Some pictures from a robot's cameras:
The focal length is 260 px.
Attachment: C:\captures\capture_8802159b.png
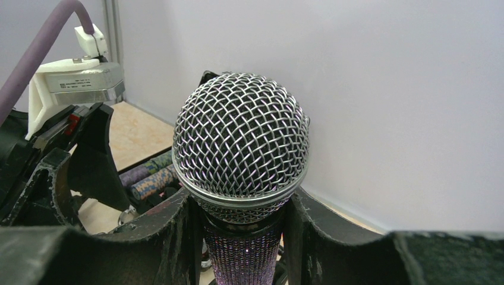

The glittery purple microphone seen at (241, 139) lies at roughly 8.4 cm from the camera.
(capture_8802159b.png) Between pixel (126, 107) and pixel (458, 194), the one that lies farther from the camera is pixel (126, 107).
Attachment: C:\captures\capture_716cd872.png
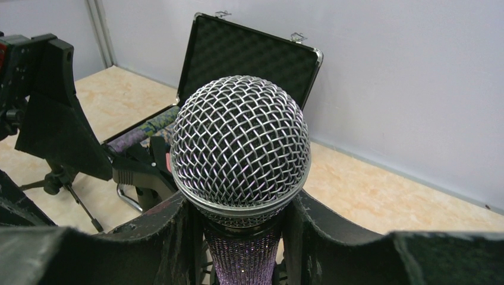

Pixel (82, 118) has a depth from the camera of 22.1 cm.
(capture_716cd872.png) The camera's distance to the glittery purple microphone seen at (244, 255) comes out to 11.5 cm.
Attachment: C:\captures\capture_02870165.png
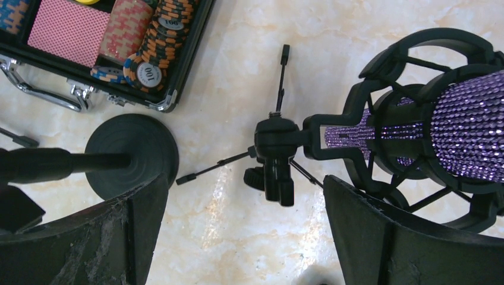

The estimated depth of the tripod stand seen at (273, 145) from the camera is 14.3 cm.
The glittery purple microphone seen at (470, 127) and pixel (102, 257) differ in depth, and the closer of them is pixel (102, 257).
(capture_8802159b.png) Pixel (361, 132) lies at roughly 58.3 cm from the camera.
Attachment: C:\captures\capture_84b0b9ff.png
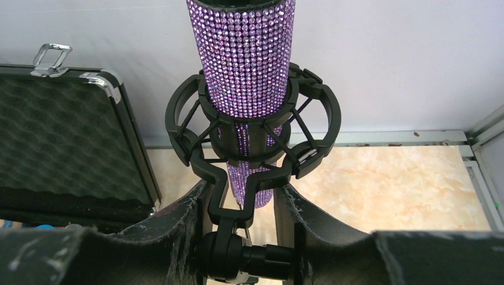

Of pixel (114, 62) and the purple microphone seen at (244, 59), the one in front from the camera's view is the purple microphone seen at (244, 59).
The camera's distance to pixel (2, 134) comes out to 31.1 cm.
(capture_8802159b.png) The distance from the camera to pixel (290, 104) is 9.4 cm.
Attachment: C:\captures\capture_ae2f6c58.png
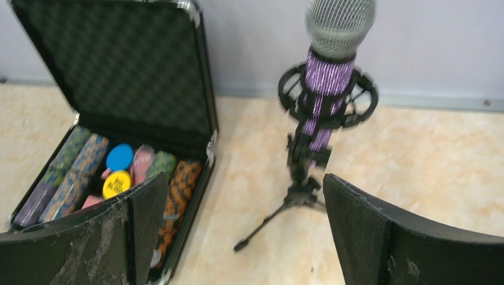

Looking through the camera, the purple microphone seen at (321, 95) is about 23.8 cm away.
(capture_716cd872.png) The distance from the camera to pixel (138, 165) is 21.5 cm.
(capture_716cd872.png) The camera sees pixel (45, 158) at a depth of 22.4 cm.
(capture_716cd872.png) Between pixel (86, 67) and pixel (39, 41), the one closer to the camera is pixel (39, 41).
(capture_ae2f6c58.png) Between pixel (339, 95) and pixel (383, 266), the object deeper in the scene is pixel (339, 95).
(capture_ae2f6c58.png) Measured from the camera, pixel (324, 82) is 22.9 cm away.
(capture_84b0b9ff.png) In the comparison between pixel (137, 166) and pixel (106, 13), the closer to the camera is pixel (106, 13).
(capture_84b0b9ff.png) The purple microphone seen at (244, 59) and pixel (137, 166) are 26.2 cm apart.
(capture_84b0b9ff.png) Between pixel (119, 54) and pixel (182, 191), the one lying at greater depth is pixel (182, 191).
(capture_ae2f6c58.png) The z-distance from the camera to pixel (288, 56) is 42.7 cm.
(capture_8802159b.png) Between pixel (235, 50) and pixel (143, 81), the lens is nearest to pixel (235, 50).
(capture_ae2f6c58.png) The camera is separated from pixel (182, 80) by 36.3 cm.
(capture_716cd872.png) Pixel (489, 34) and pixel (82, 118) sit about 57.0 cm from each other.
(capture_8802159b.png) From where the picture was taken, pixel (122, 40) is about 81.9 cm away.
